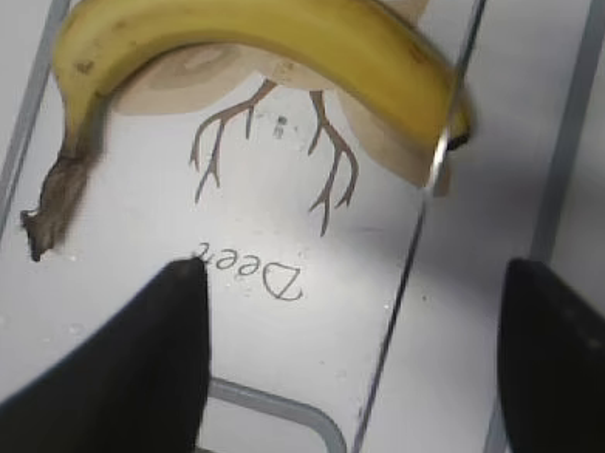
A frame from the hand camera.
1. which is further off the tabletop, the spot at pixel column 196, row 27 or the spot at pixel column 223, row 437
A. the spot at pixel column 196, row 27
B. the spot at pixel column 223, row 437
A.
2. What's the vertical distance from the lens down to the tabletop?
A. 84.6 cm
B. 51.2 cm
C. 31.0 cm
C.
